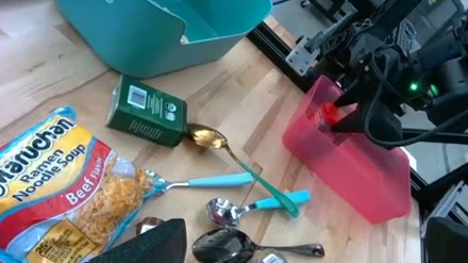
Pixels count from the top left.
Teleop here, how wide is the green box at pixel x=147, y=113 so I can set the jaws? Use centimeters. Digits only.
8.2
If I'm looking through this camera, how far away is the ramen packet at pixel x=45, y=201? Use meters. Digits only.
0.256
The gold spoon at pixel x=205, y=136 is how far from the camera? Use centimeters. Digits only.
43.8
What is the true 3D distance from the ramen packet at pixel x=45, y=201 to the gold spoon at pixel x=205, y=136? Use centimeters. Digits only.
21.1
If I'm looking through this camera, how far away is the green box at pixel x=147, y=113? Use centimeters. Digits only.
37.9
